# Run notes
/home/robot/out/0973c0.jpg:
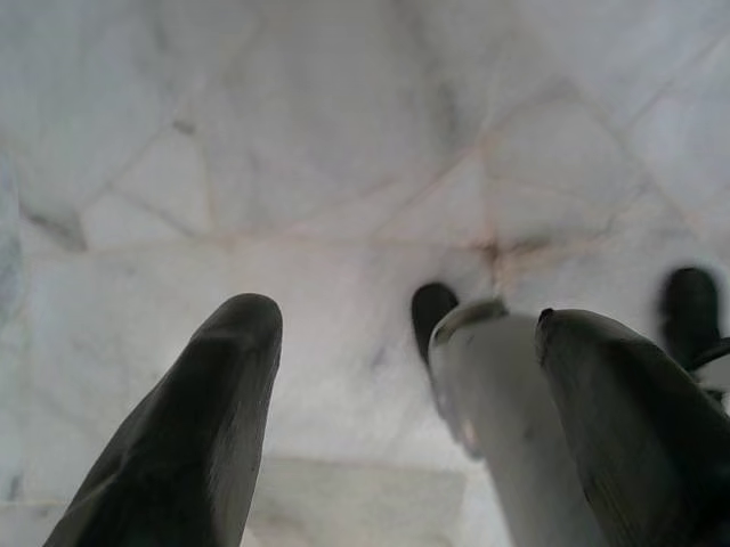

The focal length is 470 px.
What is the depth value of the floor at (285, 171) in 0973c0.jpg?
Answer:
Around 63.5 cm.
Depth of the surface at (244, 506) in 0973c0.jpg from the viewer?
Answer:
It's about 7.4 cm away.
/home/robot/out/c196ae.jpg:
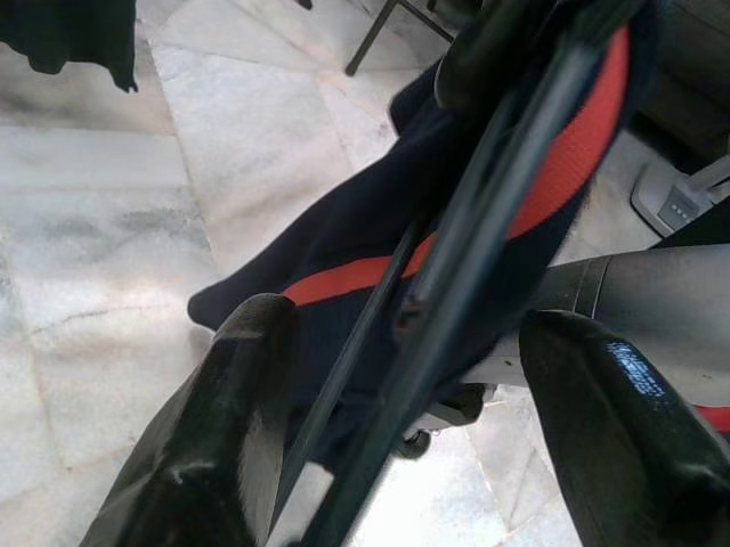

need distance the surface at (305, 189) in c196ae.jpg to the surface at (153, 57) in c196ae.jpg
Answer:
They're about 40.2 cm apart.
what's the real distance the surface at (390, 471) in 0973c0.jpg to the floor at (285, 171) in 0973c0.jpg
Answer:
About 44.4 cm apart.
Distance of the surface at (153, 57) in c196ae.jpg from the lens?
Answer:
Maybe 90.9 cm.
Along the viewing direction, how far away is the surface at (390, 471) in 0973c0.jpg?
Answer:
Estimated at 65.4 cm.
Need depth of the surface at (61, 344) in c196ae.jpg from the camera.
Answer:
I'd say 67.0 cm.
